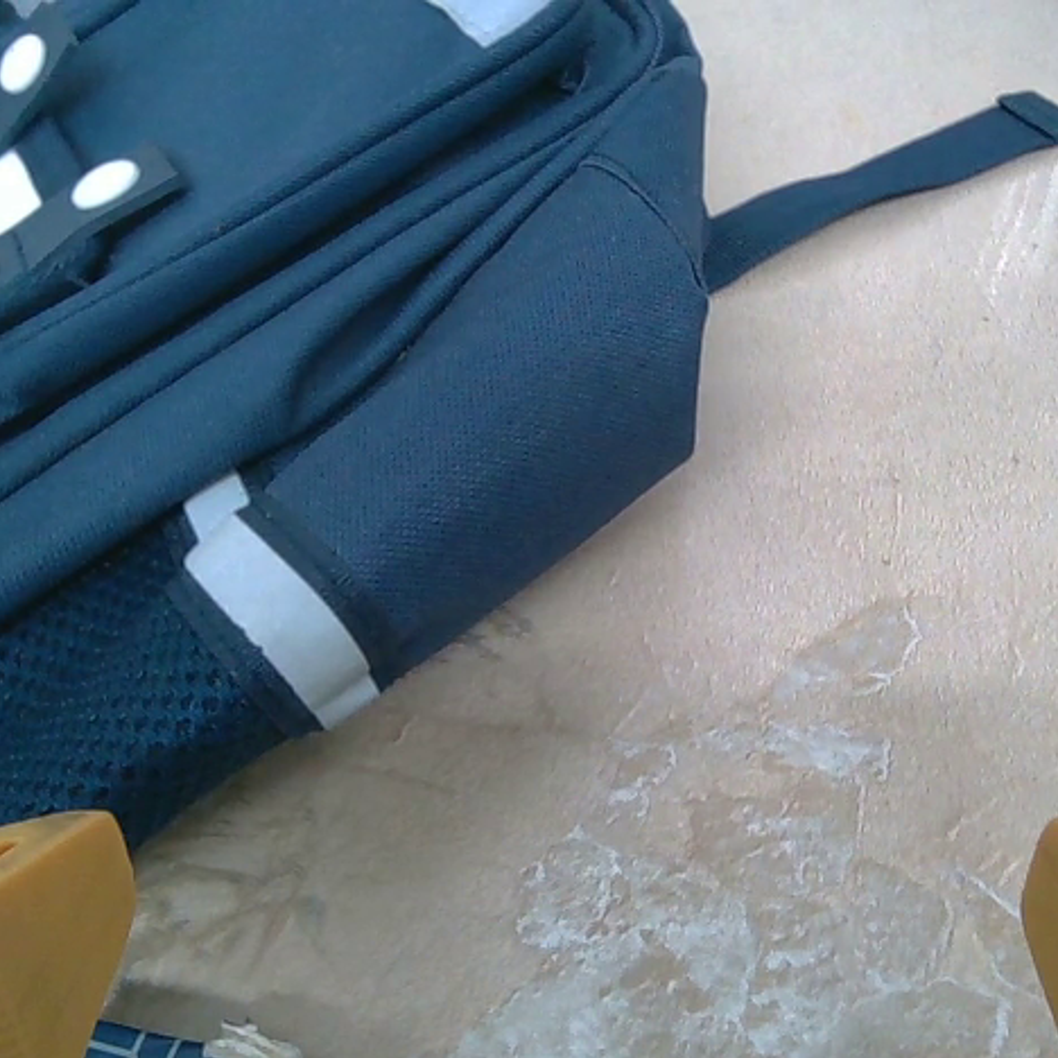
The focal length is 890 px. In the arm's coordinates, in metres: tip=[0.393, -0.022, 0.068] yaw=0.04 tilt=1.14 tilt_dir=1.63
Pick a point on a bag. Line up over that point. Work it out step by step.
Bag: at (281, 317)
Spot straight below the gripper: (595, 978)
Gap right in the image ≈ -0.052 m
Gap up in the image ≈ 0.094 m
Image right, in the arm's axes = (cos(yaw), sin(yaw)) = (cos(0.04), sin(0.04)) = (0.999, 0.040)
Image up, in the arm's axes = (-sin(yaw), cos(yaw)) = (-0.040, 0.999)
Move = gap right * image right + gap up * image up = -0.052 * (0.999, 0.040) + 0.094 * (-0.040, 0.999) = (-0.056, 0.092) m
Target = tip + move = (0.393, -0.022) + (-0.056, 0.092) = (0.337, 0.070) m
Distance to move = sqrt((-0.056)^2 + 0.092^2) = 0.108 m
Lined up before moving (within 0.02 m)? 0.108 >= 0.02, so no
